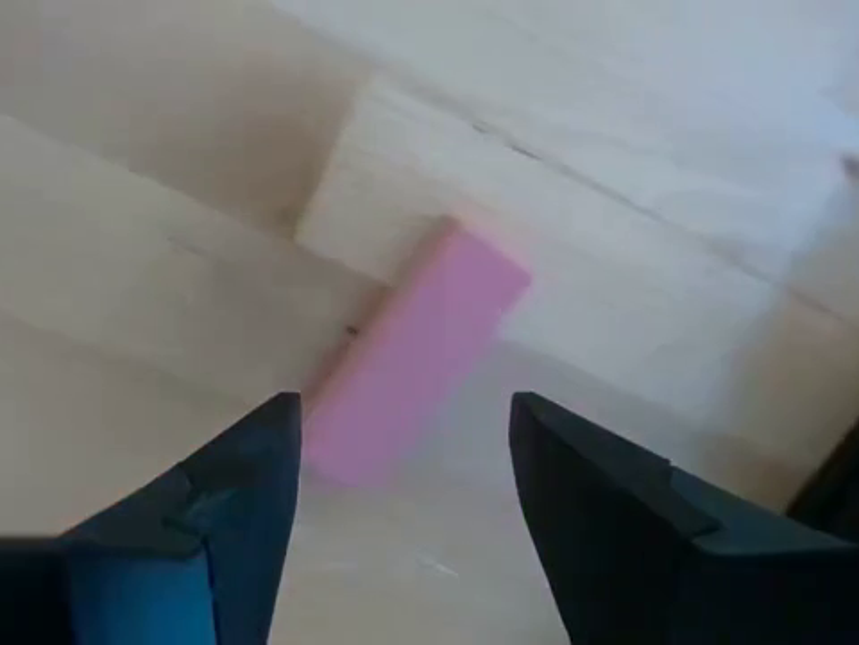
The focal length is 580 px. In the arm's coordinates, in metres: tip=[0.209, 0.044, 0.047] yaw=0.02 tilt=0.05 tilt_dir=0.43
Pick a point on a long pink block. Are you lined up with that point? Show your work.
Long pink block: pixel (412, 357)
Where the gripper would land: (387, 318)
Gap right in the picture ≈ 0.008 m
Gap up in the picture ≈ -0.012 m
Picture right, in the arm's axes = (cos(yaw), sin(yaw)) = (cos(0.02), sin(0.02)) = (1.000, 0.020)
Picture up, in the arm's axes = (-sin(yaw), cos(yaw)) = (-0.020, 1.000)
Move = gap right × picture right + gap up × picture up = 0.008 × (1.000, 0.020) + (-0.012) × (-0.020, 1.000) = (0.008, -0.012) m
Target = tip + move = (0.209, 0.044) + (0.008, -0.012) = (0.217, 0.032) m
Distance to move = √(0.008² + (-0.012)²) = 0.014 m
Lined up (within 0.02 m)? 0.014 < 0.02, so yes
